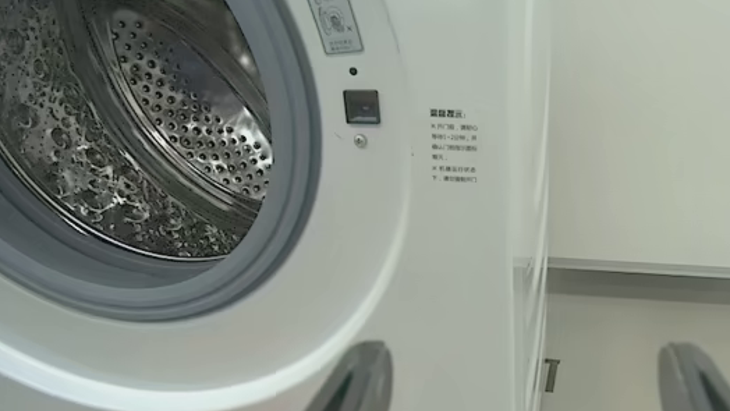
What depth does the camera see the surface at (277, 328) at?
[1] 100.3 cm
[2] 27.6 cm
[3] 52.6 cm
3
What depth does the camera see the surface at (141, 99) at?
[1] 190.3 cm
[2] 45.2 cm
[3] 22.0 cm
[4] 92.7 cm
4
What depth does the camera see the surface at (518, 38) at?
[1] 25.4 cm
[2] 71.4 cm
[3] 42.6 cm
3
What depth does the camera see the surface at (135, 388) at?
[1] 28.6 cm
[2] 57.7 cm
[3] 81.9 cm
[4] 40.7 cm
2
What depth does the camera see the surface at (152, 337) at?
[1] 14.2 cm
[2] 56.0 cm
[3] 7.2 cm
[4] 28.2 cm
2
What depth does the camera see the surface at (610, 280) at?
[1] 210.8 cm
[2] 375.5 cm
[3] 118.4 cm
3
